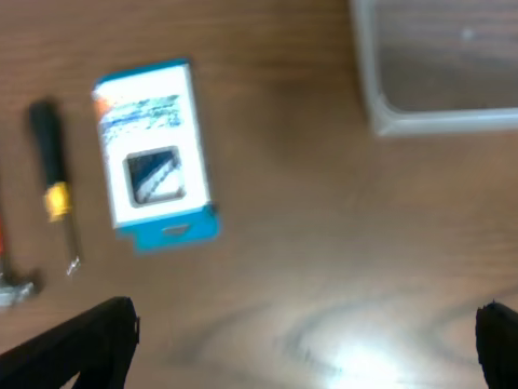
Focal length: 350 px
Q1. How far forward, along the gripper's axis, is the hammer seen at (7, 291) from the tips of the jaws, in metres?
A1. 0.159

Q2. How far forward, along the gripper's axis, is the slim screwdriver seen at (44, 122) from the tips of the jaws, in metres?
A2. 0.226

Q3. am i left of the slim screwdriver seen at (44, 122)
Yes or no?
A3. No.

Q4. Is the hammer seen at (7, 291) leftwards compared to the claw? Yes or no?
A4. Yes.

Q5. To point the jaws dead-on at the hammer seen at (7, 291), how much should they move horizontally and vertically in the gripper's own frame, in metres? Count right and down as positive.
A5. [-0.257, 0.132]

